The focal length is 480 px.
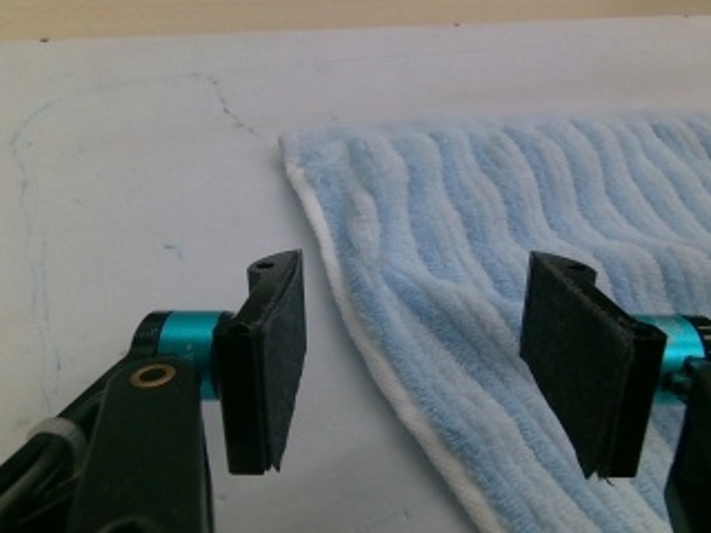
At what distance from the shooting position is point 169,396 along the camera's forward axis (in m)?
0.062

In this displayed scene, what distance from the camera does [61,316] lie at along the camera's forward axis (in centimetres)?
13.0

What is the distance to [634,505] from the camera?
12.7 centimetres

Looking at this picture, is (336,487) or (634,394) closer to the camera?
(634,394)

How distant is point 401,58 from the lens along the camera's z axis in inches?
9.30

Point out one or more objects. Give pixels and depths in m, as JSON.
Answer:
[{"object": "blue striped towel", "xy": [587, 220], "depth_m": 0.190}]

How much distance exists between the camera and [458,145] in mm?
194

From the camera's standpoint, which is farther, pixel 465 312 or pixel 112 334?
pixel 465 312

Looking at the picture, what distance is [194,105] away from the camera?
0.189 metres

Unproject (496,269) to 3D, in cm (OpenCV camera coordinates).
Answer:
(4.9, 0.1, 16.5)

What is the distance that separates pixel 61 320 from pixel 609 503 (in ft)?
0.507

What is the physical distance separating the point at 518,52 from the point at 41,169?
235 mm

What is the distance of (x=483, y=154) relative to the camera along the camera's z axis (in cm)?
19.5

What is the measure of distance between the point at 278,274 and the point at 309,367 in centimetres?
5.1

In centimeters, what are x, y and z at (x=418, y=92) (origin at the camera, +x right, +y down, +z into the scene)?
(2.9, -8.1, 22.2)

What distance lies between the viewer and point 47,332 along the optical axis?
0.418 ft

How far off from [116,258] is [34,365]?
0.036 m

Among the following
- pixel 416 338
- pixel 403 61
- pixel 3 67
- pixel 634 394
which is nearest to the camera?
pixel 634 394
